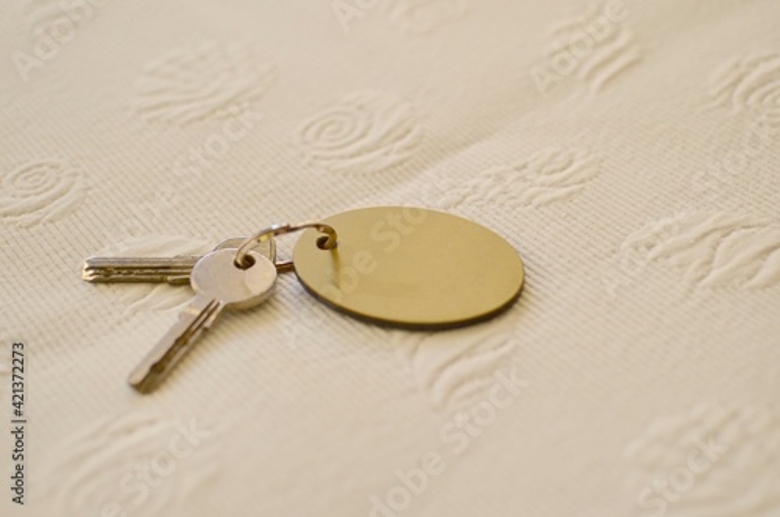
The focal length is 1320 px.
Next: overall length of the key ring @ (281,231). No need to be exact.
Taking its longest dimension, the key ring @ (281,231) measures about 26 millimetres.
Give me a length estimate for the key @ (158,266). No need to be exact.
In the real world, the longest dimension of the key @ (158,266) is about 52 millimetres.
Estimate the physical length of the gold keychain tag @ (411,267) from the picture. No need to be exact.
The overall length of the gold keychain tag @ (411,267) works out to 59 millimetres.
